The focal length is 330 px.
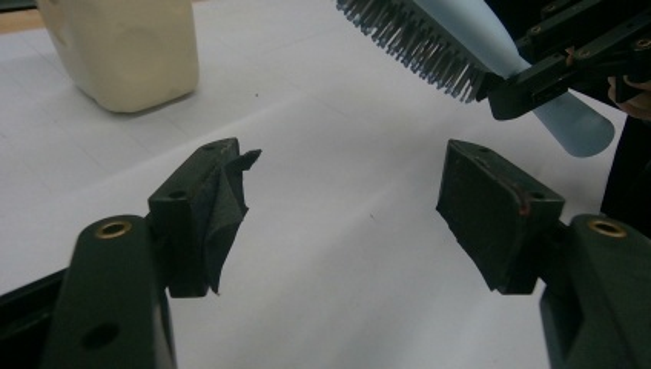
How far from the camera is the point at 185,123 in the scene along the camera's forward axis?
259mm

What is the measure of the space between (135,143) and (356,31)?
0.329 m

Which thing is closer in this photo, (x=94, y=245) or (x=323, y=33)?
(x=94, y=245)

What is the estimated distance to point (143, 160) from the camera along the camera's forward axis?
22.5 centimetres

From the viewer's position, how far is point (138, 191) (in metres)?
0.206

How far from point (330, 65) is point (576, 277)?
0.341 meters

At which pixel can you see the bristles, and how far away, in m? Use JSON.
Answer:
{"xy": [418, 39], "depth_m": 0.163}

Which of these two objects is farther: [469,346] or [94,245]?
[469,346]

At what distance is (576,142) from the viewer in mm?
209

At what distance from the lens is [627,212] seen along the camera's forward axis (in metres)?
0.276

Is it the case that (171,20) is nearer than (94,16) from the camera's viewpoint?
No

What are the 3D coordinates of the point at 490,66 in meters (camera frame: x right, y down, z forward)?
(0.085, -0.060, 0.169)

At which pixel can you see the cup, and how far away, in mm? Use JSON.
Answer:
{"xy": [122, 49], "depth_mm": 216}

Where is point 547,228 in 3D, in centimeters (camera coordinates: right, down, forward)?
(5.1, 1.0, 7.6)

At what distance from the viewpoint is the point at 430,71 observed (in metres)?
0.173

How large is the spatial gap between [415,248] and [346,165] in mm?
81

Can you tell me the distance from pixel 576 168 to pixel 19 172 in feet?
1.420

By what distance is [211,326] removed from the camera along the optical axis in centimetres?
15.8

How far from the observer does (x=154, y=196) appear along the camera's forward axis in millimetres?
75
